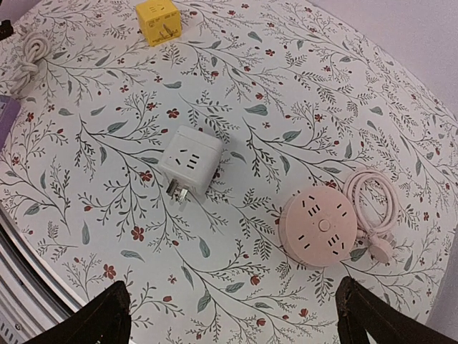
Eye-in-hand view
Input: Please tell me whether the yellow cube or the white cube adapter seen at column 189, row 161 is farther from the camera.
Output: The yellow cube.
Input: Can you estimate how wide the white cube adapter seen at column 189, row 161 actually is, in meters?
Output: 0.059 metres.
